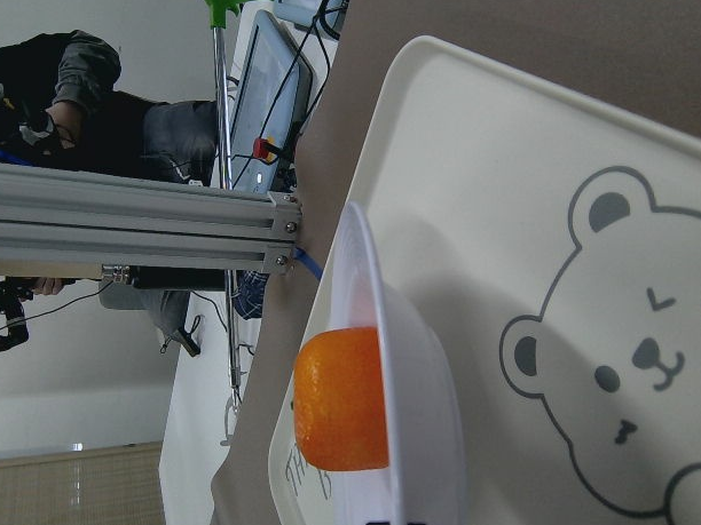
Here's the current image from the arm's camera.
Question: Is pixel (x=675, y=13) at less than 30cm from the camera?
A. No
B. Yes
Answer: B

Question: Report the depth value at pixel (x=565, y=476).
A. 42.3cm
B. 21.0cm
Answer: B

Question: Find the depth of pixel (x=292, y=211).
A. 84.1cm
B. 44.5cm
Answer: B

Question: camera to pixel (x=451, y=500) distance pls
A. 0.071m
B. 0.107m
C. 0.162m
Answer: C

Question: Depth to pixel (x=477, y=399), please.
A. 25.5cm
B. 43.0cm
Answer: A

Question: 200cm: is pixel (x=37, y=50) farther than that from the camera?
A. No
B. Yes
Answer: A

